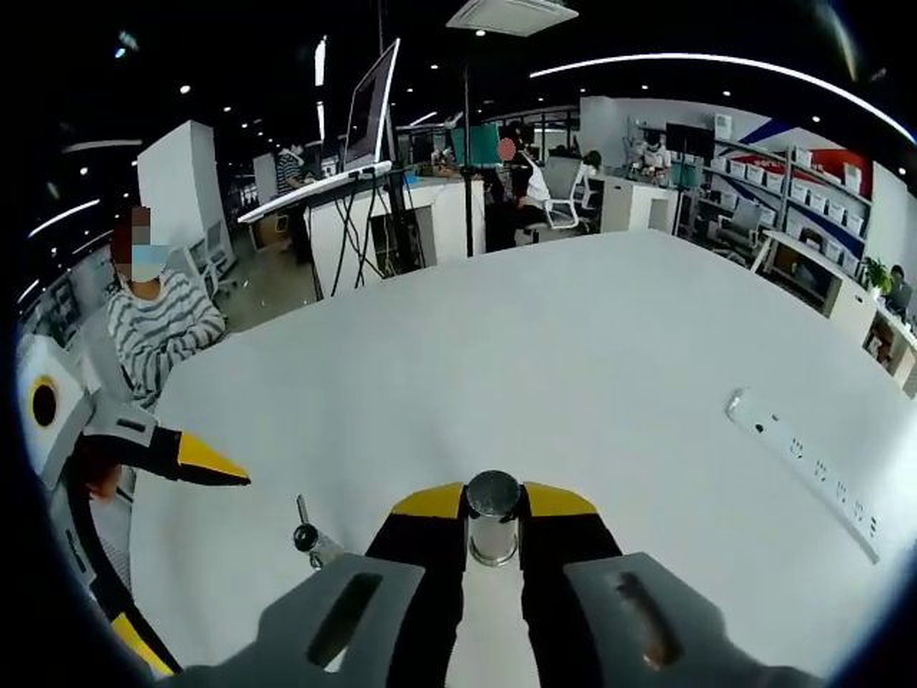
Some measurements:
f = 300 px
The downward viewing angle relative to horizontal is 35 deg.
